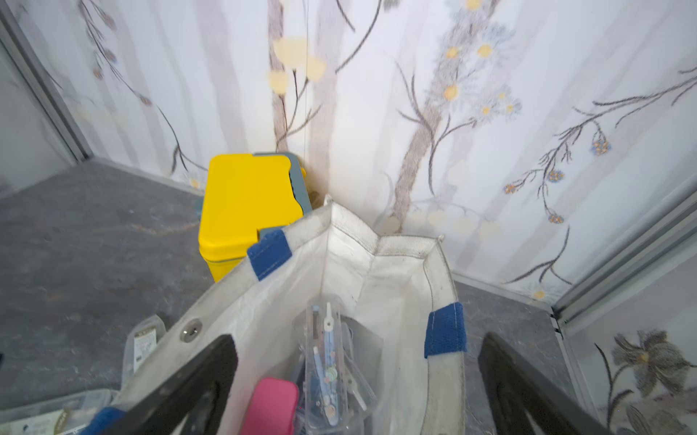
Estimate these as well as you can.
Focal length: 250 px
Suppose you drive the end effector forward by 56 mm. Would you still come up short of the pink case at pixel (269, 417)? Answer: Yes
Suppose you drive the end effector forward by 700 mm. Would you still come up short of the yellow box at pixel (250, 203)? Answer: No
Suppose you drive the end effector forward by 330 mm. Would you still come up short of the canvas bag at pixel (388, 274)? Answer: No
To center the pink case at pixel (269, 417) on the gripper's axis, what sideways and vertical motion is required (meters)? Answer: 0.087 m to the left; 0.200 m down
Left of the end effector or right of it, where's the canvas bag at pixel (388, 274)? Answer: Right
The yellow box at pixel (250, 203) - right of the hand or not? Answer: No
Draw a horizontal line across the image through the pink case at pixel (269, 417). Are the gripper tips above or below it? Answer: Above
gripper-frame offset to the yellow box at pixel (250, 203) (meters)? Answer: 0.172 m to the left; 0.082 m down; 0.304 m forward
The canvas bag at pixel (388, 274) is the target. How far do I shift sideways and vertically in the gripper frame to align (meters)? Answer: 0.038 m to the right; 0.095 m down
